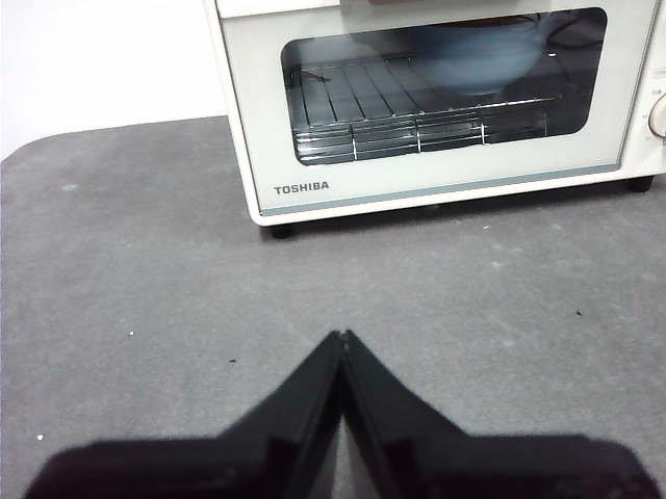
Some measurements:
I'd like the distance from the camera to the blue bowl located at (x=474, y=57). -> Roughly 32.5 cm from the viewpoint.
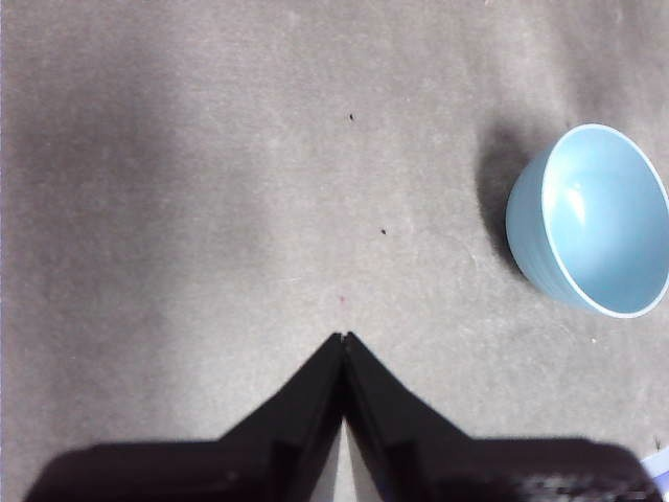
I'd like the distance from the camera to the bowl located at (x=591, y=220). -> Roughly 34.3 cm from the viewpoint.
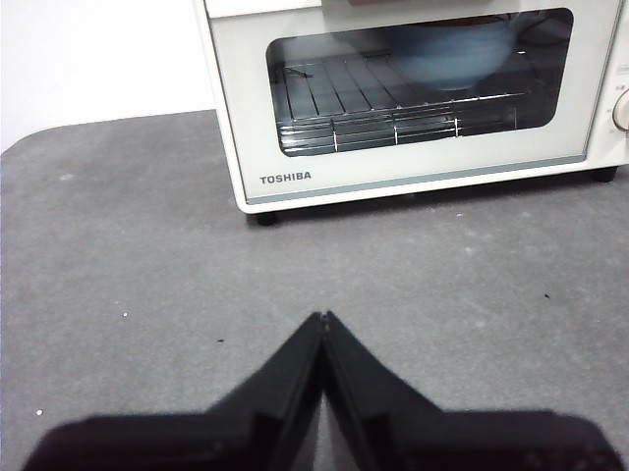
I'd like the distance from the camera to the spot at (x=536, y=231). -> Roughly 35.9 cm from the viewpoint.
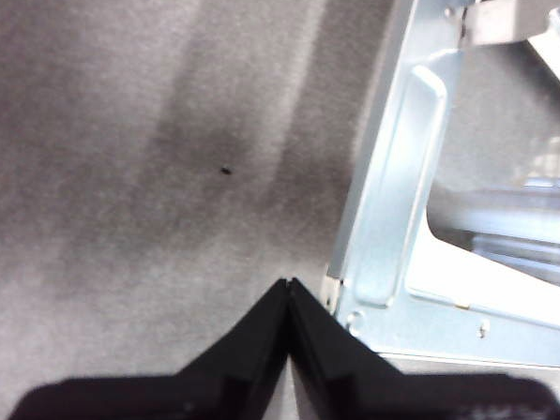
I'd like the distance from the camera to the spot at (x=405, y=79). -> Roughly 13.0 cm from the viewpoint.
